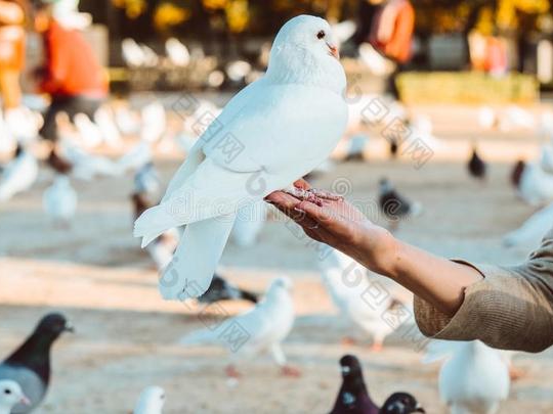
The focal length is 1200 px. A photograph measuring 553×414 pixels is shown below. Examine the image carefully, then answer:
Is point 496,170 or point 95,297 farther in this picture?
point 496,170

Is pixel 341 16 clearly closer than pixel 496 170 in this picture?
No

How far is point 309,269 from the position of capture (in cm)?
797

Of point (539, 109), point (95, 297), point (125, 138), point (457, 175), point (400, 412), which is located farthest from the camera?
point (539, 109)

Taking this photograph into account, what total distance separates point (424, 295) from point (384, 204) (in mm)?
7011

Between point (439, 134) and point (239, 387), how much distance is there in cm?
1263

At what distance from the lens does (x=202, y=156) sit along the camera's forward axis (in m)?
2.41

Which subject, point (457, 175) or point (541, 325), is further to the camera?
point (457, 175)

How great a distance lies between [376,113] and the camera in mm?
16346

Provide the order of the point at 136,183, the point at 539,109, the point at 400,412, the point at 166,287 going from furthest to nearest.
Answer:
the point at 539,109, the point at 136,183, the point at 400,412, the point at 166,287

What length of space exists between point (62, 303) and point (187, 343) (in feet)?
5.27

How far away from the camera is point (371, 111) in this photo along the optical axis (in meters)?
16.9

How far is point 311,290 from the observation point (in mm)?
7291

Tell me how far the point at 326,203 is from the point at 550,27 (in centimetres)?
3723

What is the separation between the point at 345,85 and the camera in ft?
8.45

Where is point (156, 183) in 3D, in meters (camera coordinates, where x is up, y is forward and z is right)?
(0.20, 9.96, -1.00)

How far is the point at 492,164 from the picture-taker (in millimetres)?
13913

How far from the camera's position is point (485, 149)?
15.5 metres

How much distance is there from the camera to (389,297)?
579 centimetres

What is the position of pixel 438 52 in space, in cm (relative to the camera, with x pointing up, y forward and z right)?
(467, 3617, 490)

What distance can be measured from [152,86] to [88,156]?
13148 millimetres

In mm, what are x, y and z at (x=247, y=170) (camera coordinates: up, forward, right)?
(72, 2356, -57)

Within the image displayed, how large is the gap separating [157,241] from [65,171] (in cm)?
480
